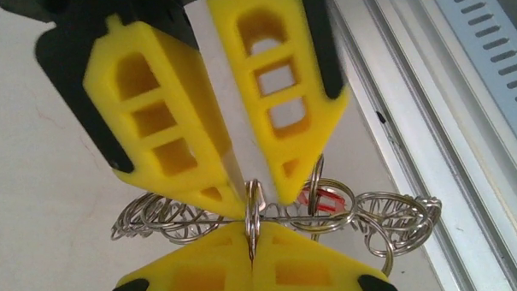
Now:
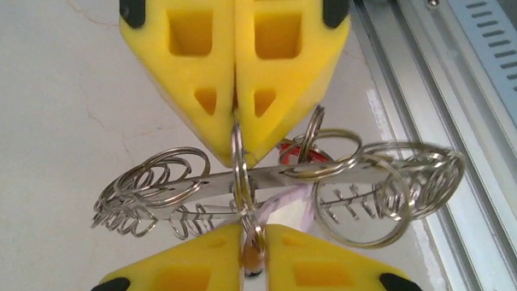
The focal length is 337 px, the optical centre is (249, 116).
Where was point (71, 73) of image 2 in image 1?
[14, 73]
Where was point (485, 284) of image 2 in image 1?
[449, 223]
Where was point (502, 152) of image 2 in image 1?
[460, 91]
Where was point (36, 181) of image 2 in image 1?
[1, 191]
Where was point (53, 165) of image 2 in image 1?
[15, 173]
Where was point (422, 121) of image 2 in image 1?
[379, 70]
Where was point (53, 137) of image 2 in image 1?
[9, 144]
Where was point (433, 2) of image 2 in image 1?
out of view
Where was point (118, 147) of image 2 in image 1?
[77, 144]
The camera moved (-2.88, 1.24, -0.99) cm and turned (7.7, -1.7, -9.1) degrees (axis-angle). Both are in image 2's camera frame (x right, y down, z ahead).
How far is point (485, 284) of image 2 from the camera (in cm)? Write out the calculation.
Match in image 1: (449, 223)
Lens distortion: small
With the camera's turn undone = (449, 223) rotated by (-7.7, 1.7, 9.1) degrees = (451, 312)
Disparity in x = 451 − 485 = -34 px
Pixels from centre = 451 − 249 = 202 px
Depth = (focal length × move right − pixels from centre × move ahead) / disparity = (337 × (-2.88) − 202 × (-0.99)) / (-34) = (-970.56 − (-199.98)) / (-34) = -770.58 / (-34) = 22.7 cm
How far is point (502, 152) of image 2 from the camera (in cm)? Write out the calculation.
Match in image 1: (460, 91)
Lens distortion: small
With the camera's turn undone = (460, 91) rotated by (-7.7, 1.7, 9.1) degrees = (473, 172)
Disparity in x = 473 − 502 = -29 px
Pixels from centre = 473 − 249 = 224 px
Depth = (focal length × move right − pixels from centre × move ahead) / disparity = (337 × (-2.88) − 224 × (-0.99)) / (-29) = (-970.56 − (-221.76)) / (-29) = -748.8 / (-29) = 25.8 cm
